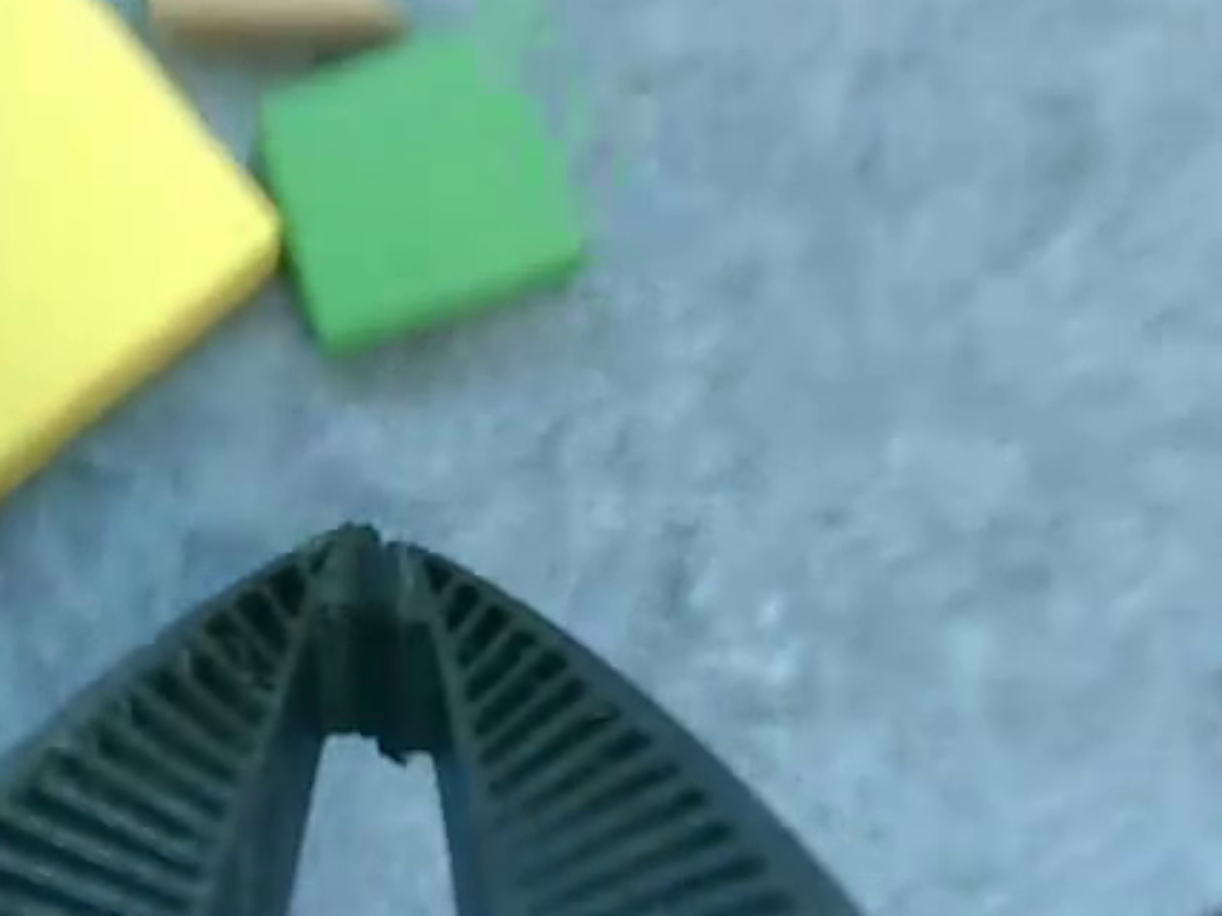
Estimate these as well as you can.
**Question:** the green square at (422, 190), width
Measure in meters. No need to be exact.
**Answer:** 0.04

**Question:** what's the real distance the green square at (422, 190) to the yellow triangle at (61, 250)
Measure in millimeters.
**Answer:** 47

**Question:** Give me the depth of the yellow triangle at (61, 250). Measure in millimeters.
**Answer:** 164

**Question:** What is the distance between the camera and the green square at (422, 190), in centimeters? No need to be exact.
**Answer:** 16

